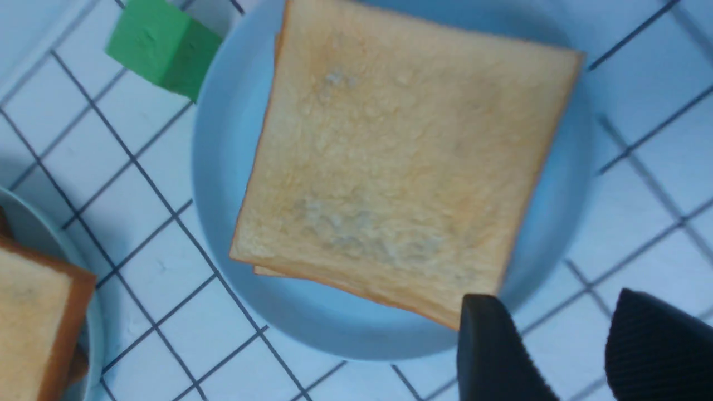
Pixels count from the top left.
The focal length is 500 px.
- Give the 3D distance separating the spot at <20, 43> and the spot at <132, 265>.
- It comes to 14.3 cm.
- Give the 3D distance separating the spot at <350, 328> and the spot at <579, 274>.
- It comes to 11.1 cm.
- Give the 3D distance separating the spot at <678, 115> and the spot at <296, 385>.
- It comes to 22.3 cm.
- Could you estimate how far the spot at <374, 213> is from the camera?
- Roughly 20.9 cm.
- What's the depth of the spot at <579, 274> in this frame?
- Around 23.3 cm.
